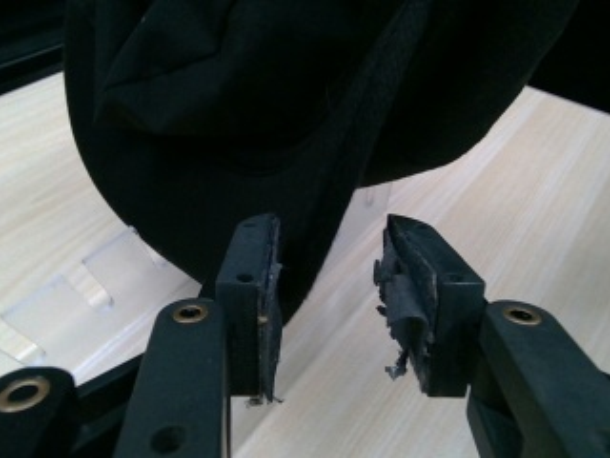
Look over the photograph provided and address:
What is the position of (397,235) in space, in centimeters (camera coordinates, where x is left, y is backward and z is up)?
(-2.3, -10.3, -0.2)

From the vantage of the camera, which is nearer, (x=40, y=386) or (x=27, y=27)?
(x=40, y=386)

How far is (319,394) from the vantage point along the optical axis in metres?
0.223

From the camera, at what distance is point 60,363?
20.9 centimetres

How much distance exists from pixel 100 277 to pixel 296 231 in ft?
0.476

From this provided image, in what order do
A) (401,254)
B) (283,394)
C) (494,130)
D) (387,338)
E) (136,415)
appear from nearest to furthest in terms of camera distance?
(136,415) < (401,254) < (283,394) < (387,338) < (494,130)

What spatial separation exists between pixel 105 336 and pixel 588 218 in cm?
34.3

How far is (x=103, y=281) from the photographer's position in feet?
0.679

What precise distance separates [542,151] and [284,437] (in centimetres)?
32.2

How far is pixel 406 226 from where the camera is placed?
104 millimetres

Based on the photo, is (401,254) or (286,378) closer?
(401,254)

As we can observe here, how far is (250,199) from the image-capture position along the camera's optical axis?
0.163 m

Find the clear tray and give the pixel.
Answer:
(65,294)

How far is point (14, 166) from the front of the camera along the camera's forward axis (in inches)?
13.29

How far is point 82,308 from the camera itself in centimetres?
20.4

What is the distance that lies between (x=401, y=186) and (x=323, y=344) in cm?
15.1

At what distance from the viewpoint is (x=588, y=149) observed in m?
0.372

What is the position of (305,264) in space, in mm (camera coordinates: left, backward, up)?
(0, -101, -9)
